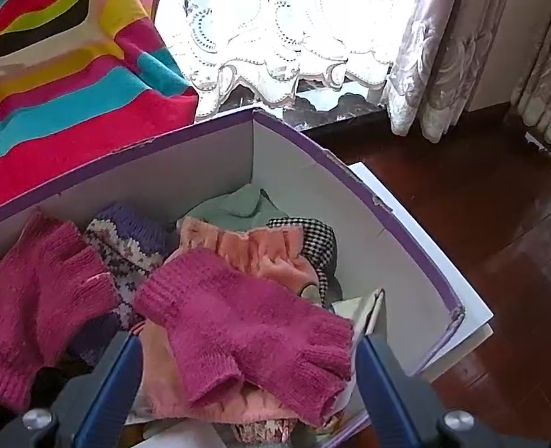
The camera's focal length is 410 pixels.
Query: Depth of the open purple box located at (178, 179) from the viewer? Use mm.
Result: I'd estimate 350 millimetres.
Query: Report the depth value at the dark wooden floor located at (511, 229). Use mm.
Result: Close to 1165 millimetres.
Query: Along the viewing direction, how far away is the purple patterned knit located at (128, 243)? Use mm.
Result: It's about 314 millimetres away.
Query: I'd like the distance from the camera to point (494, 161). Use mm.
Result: Roughly 1363 millimetres.
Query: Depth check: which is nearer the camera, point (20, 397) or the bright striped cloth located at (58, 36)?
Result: Point (20, 397) is the nearer one.
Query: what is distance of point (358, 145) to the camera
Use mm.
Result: Maybe 1301 millimetres.
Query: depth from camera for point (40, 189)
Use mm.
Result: 270 millimetres or so.
